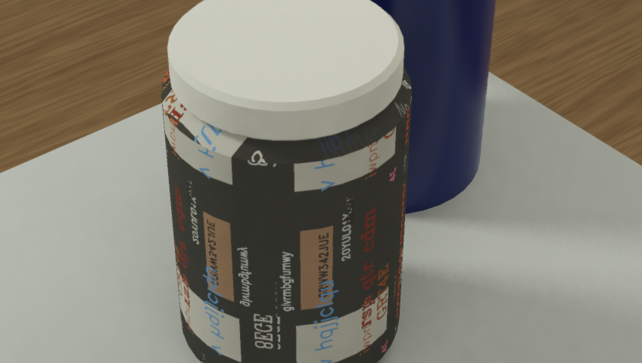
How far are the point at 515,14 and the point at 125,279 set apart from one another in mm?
1491

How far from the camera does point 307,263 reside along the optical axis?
44.3 centimetres

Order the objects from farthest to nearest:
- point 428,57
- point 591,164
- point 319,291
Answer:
point 591,164, point 428,57, point 319,291

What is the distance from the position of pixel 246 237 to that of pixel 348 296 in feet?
0.15

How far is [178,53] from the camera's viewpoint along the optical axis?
429 millimetres

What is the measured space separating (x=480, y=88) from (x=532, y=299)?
9.2 cm

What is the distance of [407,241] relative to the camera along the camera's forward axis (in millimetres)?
557

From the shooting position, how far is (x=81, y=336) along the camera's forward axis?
1.684 feet

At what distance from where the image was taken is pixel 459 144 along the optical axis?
56.2 cm

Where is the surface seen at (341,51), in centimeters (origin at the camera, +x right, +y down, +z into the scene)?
(0.7, -4.2, 43.0)

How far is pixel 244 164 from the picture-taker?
41.8cm

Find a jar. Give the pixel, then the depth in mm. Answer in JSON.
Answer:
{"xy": [288, 178], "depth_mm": 419}

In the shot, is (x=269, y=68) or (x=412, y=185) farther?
(x=412, y=185)

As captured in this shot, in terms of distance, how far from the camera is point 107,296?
1.741 feet

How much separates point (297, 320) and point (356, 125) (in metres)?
0.08

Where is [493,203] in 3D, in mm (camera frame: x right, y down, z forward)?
(75, 10, 577)

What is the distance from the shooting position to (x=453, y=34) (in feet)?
1.71
